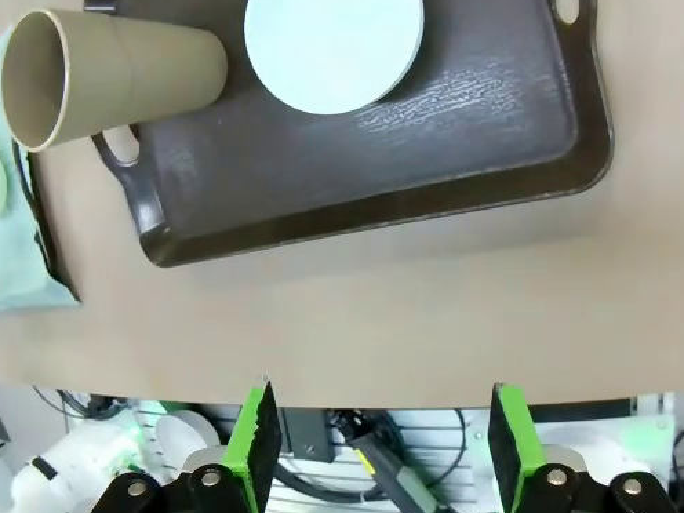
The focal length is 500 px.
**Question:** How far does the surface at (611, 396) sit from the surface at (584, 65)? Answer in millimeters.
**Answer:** 237 millimeters.

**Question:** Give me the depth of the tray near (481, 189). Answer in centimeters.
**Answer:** 31 centimeters.

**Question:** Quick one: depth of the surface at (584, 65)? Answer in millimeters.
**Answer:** 260 millimeters.

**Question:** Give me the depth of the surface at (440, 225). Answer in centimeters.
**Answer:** 35 centimeters.

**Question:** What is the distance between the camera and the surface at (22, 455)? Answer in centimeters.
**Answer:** 305 centimeters.

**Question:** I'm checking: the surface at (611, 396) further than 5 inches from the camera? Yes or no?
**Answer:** Yes.

